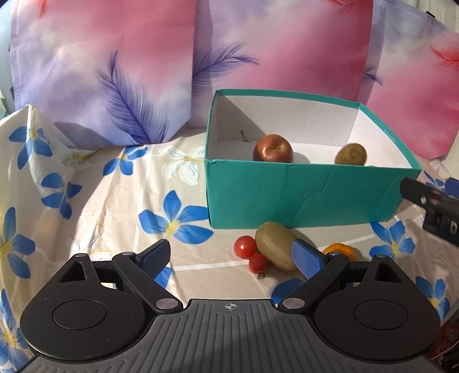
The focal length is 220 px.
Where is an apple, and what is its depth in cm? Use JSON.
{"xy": [271, 148], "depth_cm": 30.9}
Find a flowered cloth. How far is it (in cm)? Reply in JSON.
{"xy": [102, 203], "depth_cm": 29.4}
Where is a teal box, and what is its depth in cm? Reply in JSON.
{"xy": [311, 190], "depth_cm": 21.8}
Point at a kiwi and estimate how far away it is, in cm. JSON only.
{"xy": [352, 153], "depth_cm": 25.7}
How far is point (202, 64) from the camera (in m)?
0.357
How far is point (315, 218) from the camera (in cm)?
25.6
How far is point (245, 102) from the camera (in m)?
0.353
